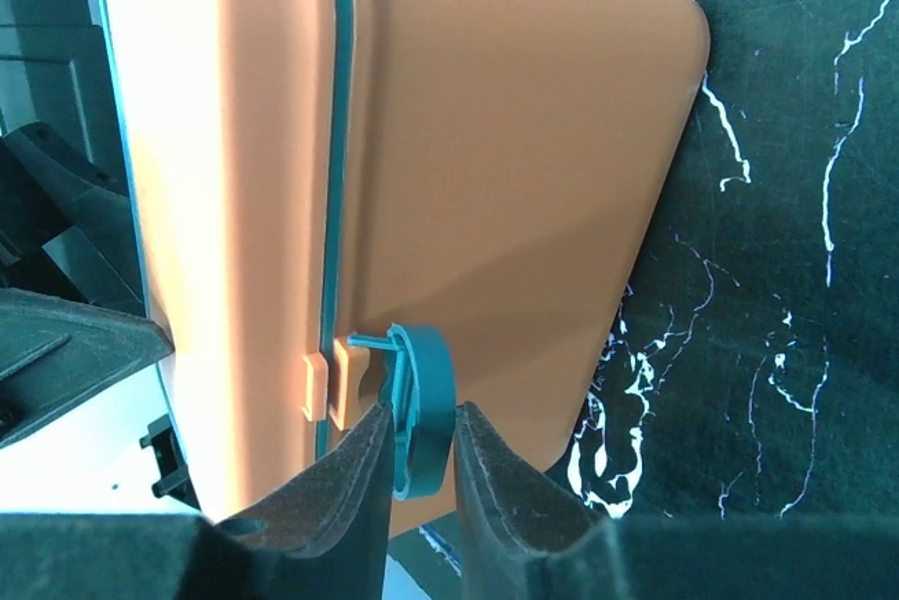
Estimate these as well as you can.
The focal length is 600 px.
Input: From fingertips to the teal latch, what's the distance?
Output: approx. 1.5 centimeters
